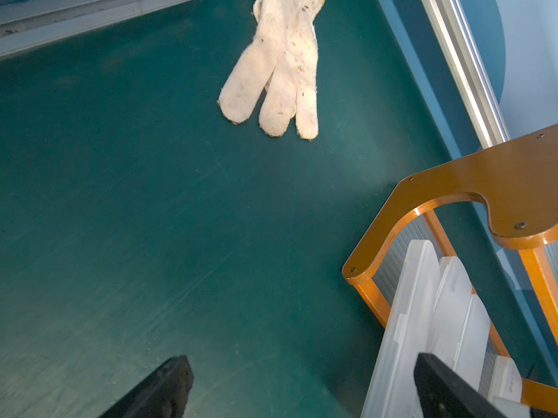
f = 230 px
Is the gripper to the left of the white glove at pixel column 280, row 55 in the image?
no
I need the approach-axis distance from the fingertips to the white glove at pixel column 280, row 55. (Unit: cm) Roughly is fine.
22 cm
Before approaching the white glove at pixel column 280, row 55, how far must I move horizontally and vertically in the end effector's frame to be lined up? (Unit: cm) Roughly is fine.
left: 2 cm, then up: 12 cm
